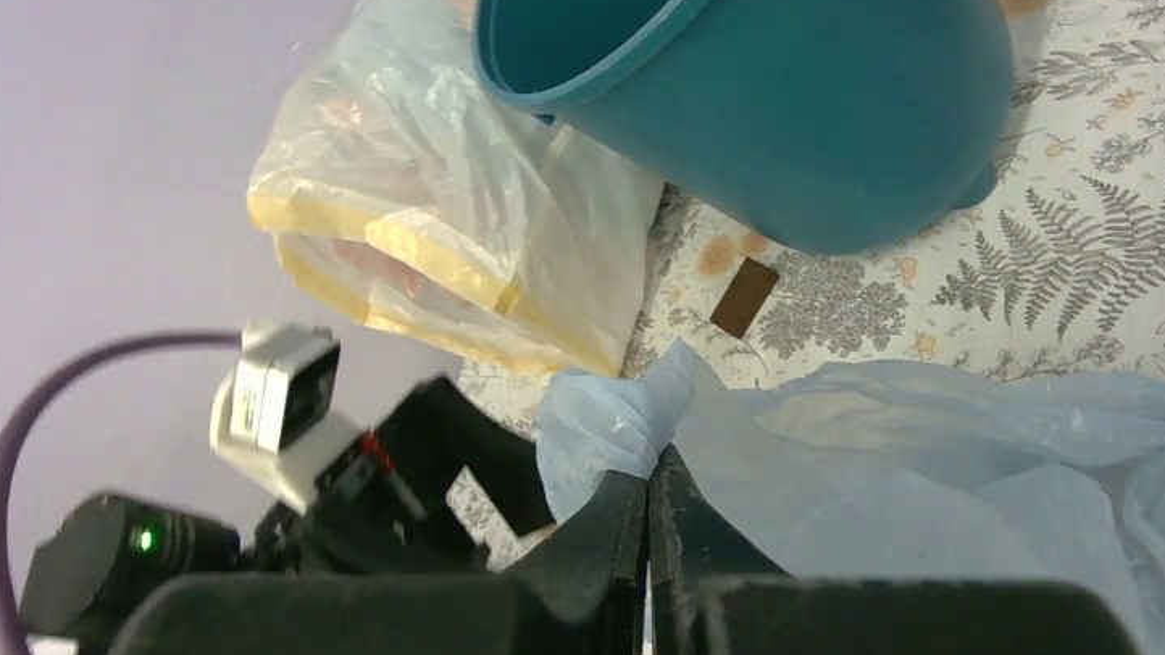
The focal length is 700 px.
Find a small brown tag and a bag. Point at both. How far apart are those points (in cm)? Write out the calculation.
Small brown tag: pixel (749, 297), depth ≈ 55.0 cm
Bag: pixel (996, 494), depth ≈ 32.5 cm
Difference in the image plane ≈ 14.4 cm
Depth difference = 55.0 - 32.5 = 22.5 cm
Distance = √(difference in the image plane² + depth difference²) = √(14.4² + 22.5²) = 26.7 cm
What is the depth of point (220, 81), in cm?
69.6
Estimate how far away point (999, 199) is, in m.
0.44
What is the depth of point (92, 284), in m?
0.64
